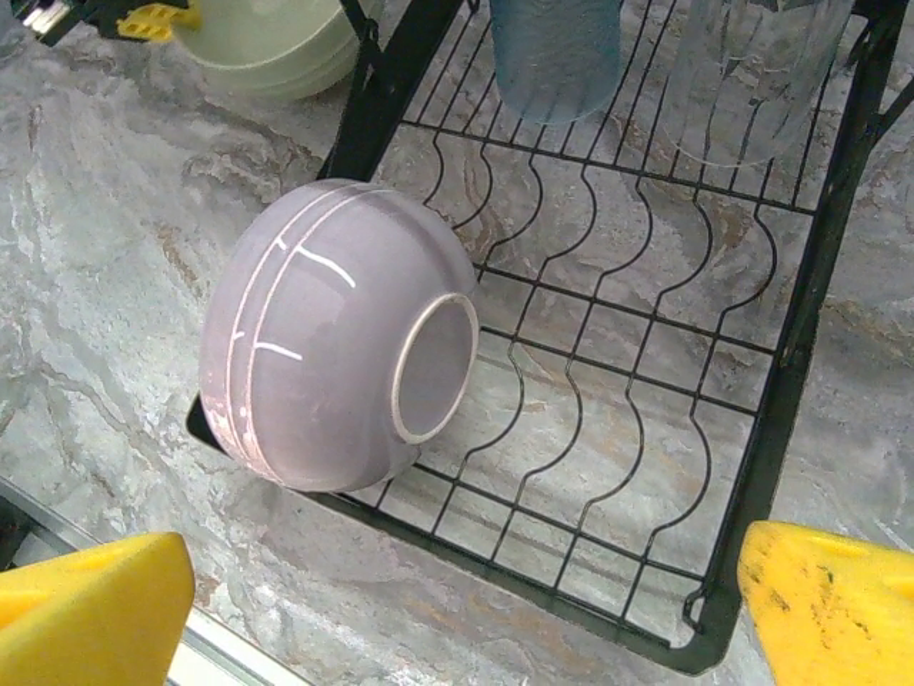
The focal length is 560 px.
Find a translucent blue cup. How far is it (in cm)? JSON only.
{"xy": [557, 46], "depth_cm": 31.9}
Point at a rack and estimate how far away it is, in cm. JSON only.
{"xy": [649, 336], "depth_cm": 34.1}
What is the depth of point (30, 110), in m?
0.521
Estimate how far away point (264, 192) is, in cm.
43.5
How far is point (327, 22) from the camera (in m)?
0.351
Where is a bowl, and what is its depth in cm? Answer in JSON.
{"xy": [340, 329], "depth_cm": 21.2}
